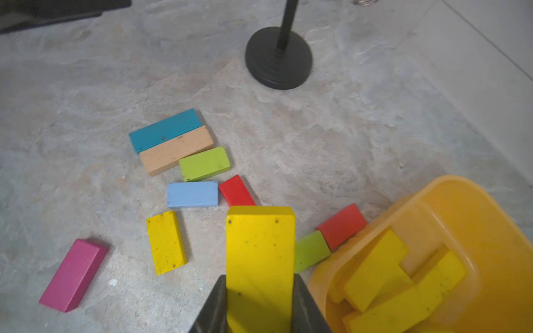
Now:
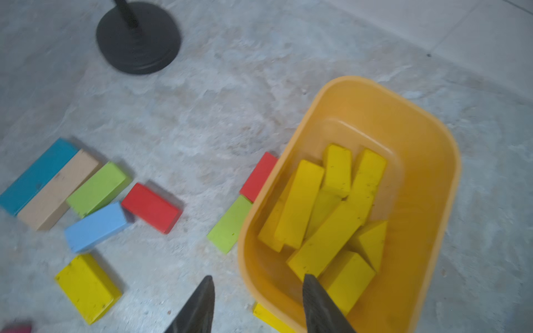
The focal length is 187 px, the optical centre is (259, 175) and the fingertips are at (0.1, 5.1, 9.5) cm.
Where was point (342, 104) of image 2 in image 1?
[443, 199]
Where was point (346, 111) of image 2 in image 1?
[442, 206]
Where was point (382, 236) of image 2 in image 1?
out of view
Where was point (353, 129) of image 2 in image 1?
[441, 225]
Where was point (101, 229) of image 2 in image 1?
[195, 198]
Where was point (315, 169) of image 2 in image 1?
[400, 245]
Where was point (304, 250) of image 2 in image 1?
[367, 316]
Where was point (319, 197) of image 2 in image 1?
[395, 272]
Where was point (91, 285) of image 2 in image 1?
[171, 241]
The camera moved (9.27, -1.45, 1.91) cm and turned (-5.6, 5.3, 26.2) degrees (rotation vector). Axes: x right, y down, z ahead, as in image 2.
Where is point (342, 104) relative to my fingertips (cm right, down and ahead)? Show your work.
Match in image 1: (443, 199)
Lens distortion: small
Corrected for the turn = (443, 199) rotated by (5.6, -5.3, -26.2) degrees = (403, 106)
Parallax in x = 403 - 342 = 61 px
Pixels from centre = 403 - 259 = 144 px
Depth = (focal length × move right - pixels from centre × move ahead) / parallax = (187 × 9.27 - 144 × 1.91) / 61 = (1733.49 - 275.04) / 61 = 1458.45 / 61 = 23.9 cm
Right of the camera ≈ 10.6 cm
Down from the camera ≈ -8.5 cm
From the fingertips = (right, down, depth) - fingertips = (10.6, -8.5, 23.9) - (0.1, 5.1, 9.5) = (10.5, -13.6, 14.4) cm
If I closed now, would that point be between the fingertips? no
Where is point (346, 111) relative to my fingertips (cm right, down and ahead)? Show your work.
Match in image 1: (442, 206)
Lens distortion: small
Corrected for the turn = (442, 206) rotated by (5.6, -5.3, -26.2) degrees = (404, 112)
Parallax in x = 404 - 346 = 58 px
Pixels from centre = 404 - 259 = 145 px
Depth = (focal length × move right - pixels from centre × move ahead) / parallax = (187 × 9.27 - 145 × 1.91) / 58 = (1733.49 - 276.95) / 58 = 1456.54 / 58 = 25.1 cm
Right of the camera ≈ 11.7 cm
Down from the camera ≈ -8.0 cm
From the fingertips = (right, down, depth) - fingertips = (11.7, -8.0, 25.1) - (0.1, 5.1, 9.5) = (11.6, -13.1, 15.6) cm
If I closed now, would that point be between the fingertips? no
